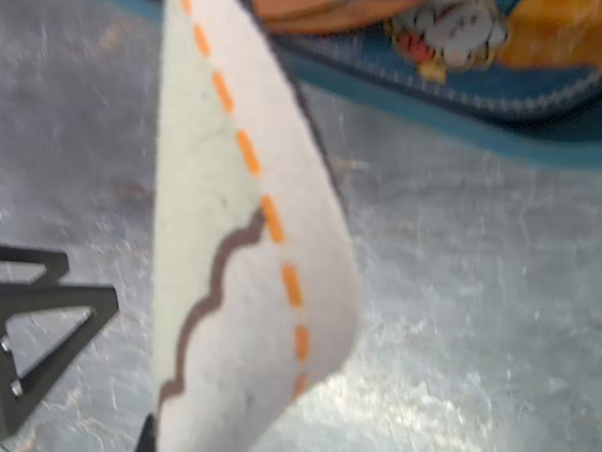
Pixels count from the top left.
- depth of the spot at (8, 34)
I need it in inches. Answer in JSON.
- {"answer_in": 11.9}
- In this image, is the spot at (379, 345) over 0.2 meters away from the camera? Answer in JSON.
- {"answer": true}
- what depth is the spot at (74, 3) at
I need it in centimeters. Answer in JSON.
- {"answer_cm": 28.6}
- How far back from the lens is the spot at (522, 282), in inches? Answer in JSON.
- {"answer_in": 10.3}
